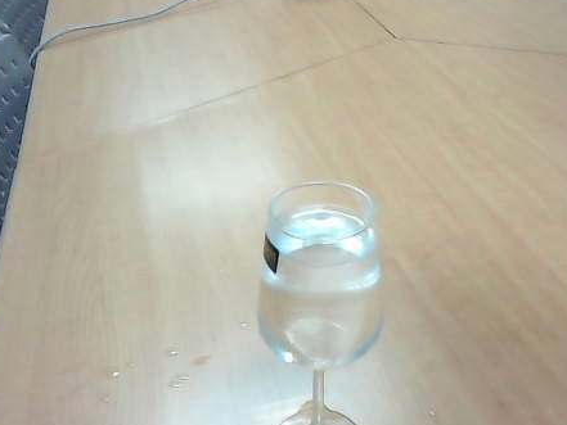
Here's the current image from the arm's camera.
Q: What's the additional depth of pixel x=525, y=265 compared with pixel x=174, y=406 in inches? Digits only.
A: 5.1
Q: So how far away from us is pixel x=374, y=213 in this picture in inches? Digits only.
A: 26.0
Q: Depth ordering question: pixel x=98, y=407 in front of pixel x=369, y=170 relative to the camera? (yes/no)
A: Yes.
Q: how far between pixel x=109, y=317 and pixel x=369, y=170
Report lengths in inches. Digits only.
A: 15.1
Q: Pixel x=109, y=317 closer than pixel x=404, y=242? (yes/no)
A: Yes.
